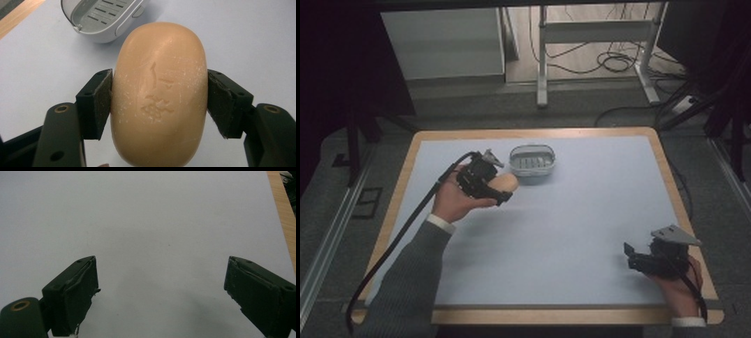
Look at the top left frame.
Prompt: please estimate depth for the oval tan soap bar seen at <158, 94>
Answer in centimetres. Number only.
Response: 8.0

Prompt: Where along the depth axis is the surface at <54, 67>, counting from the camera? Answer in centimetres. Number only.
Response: 23.2

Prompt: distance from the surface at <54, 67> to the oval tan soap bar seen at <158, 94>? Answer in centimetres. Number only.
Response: 21.5

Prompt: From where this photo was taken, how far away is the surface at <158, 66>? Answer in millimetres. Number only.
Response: 84

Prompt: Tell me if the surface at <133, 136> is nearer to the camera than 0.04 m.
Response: Nope.

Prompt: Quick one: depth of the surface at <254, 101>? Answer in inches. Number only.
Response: 7.9

